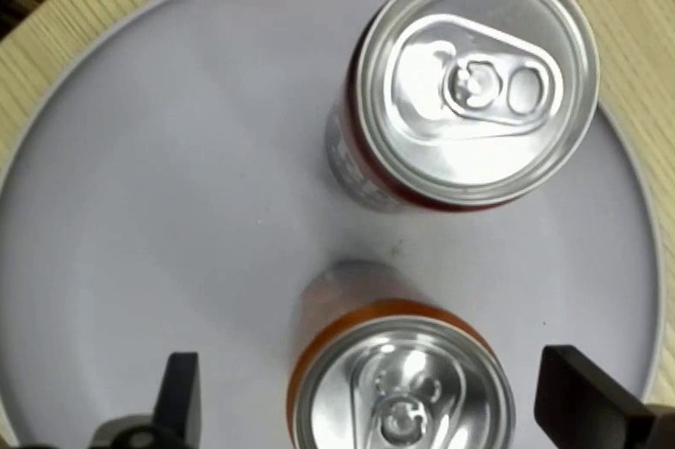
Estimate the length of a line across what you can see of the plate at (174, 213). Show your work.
True size: about 26.3 cm
Opposite edges: (4, 180), (661, 328)
Size in the image = sqrt((661 - 4)^2 + (328 - 180)^2) = 673 px
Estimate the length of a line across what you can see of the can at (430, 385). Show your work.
True size: about 5.4 cm
Opposite edges: (288, 385), (508, 385)
Size in the image = 508 - 288 = 220 px
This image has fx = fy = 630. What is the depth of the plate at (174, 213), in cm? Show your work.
Distance from the camera = focal length * true size / size in the image = 630 * 26.3 / 673 = 24.6 cm
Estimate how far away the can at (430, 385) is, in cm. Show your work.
Distance from the camera = focal length * true size / size in the image = 630 * 5.4 / 220 = 15.5 cm
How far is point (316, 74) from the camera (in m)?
0.243
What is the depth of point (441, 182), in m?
0.149
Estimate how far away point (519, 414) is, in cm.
26.0
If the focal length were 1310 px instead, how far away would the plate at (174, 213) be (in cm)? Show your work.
Distance from the camera = focal length * true size / size in the image = 1310 * 26.3 / 673 = 51.2 cm
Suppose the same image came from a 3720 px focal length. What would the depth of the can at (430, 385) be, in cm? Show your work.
Distance from the camera = focal length * true size / size in the image = 3720 * 5.4 / 220 = 91.3 cm
